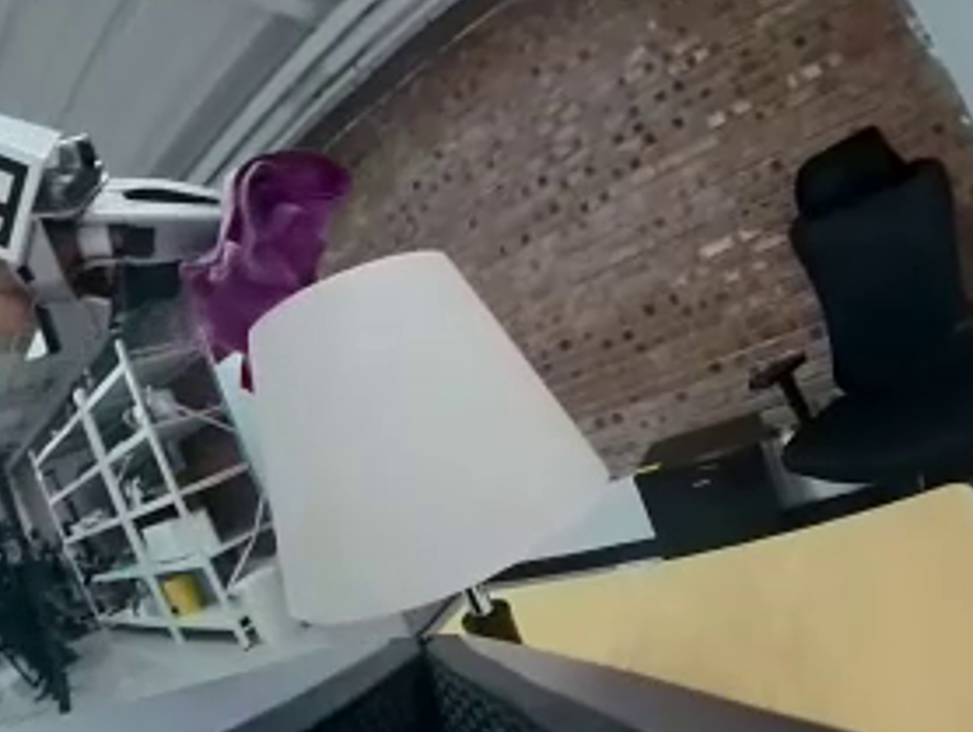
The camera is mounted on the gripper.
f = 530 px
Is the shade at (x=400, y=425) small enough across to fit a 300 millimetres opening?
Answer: yes
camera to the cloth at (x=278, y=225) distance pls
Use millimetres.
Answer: approximately 316 millimetres
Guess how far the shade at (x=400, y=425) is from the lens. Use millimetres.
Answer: approximately 254 millimetres
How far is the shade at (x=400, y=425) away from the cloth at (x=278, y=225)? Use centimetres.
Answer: approximately 15.5 centimetres
